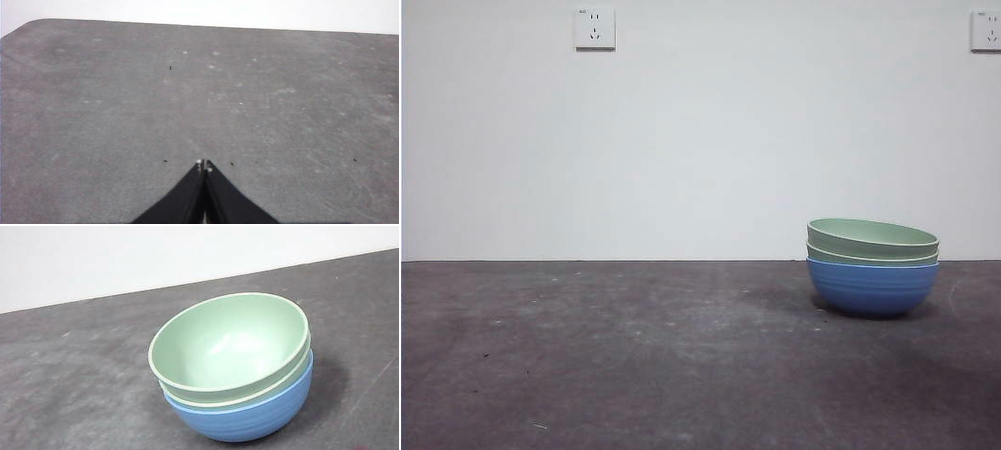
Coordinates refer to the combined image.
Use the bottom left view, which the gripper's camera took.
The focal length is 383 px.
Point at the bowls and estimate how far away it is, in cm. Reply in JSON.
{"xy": [233, 363], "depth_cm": 37.8}
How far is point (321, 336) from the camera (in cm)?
47.1
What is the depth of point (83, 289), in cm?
82.1
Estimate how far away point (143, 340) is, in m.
0.59
